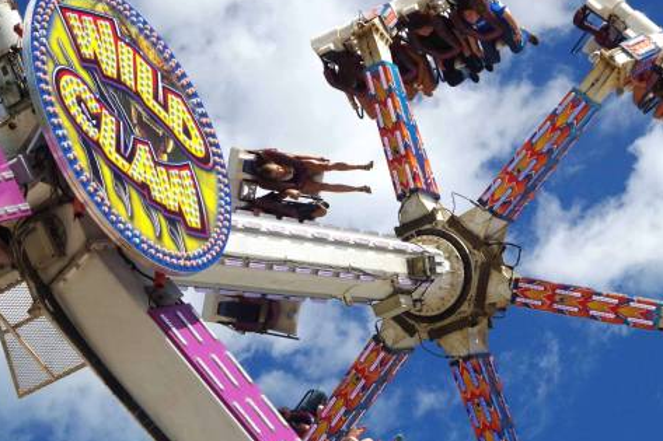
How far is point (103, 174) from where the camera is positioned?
17.2 meters

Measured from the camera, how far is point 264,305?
25.6 meters

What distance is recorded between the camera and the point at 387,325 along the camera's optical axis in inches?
1082

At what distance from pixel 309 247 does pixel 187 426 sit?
4731mm

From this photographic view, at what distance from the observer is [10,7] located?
18.2 meters

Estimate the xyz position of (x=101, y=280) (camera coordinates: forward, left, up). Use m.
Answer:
(17.71, 2.33, -0.61)

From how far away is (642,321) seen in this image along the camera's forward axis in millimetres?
26760

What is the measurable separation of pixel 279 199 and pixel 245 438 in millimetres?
6842

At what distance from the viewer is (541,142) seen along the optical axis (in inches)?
1067

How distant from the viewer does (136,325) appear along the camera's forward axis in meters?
17.9

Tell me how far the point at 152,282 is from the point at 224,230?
53.0 inches

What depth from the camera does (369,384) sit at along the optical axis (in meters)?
27.3

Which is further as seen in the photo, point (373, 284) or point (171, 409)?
point (373, 284)

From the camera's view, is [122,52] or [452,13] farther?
[452,13]

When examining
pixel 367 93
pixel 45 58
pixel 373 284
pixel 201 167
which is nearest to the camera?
pixel 45 58

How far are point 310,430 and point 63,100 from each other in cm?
1093

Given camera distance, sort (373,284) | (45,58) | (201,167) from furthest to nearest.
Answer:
(373,284) > (201,167) > (45,58)

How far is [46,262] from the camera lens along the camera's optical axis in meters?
17.7

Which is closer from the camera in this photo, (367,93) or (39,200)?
(39,200)

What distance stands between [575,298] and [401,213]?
9.85 feet

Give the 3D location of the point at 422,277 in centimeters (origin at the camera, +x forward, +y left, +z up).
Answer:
(2507, -131, -83)

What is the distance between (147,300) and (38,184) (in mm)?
1710

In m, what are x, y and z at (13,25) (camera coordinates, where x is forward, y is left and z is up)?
(18.09, 3.30, 2.02)
